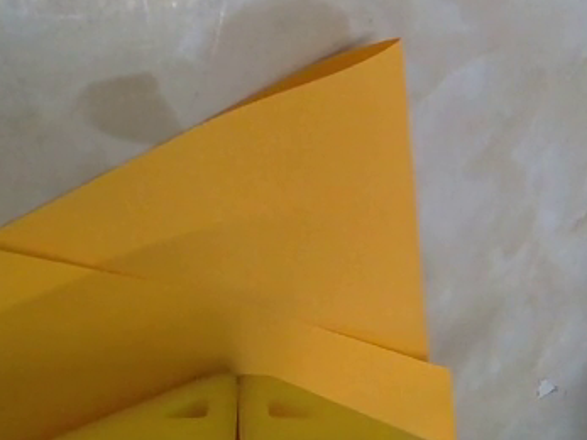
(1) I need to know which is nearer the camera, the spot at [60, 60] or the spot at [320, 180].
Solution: spot at [60, 60]
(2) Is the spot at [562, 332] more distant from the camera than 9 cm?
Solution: yes
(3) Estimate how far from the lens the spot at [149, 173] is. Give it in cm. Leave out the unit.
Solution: 7
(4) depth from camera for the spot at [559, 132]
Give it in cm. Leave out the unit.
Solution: 14
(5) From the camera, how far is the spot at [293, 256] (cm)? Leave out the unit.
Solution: 9
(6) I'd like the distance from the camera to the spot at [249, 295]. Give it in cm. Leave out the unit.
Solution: 9
